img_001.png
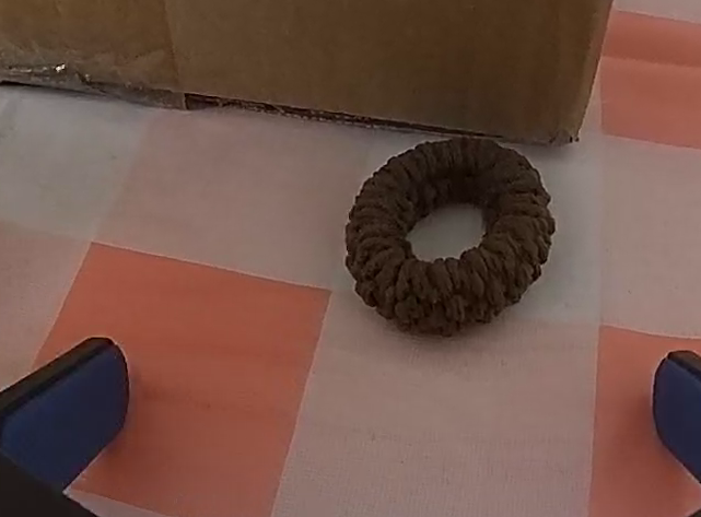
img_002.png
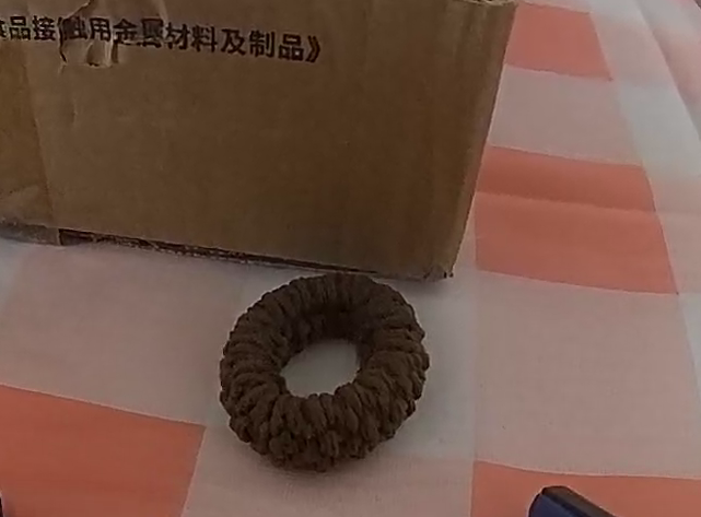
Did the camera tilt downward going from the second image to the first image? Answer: yes
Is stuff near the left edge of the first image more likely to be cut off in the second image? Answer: yes
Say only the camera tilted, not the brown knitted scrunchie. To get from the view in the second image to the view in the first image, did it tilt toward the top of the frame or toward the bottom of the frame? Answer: toward the bottom of the frame
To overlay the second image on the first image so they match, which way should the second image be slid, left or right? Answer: right
